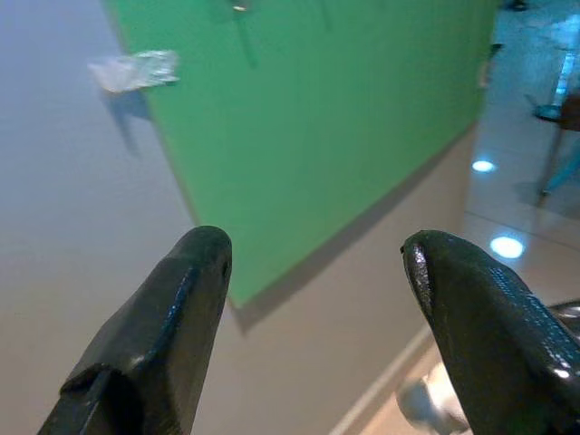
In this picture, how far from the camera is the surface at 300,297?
52.6 cm
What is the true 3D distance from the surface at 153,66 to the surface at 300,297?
36.1 cm
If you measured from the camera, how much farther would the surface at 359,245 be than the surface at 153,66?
32.6 cm
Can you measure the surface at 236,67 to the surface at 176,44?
5.5 cm
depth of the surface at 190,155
31.1 cm
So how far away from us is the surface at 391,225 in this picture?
64.8 cm
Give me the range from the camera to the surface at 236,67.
31.1 cm
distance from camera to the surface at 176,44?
27.1 cm
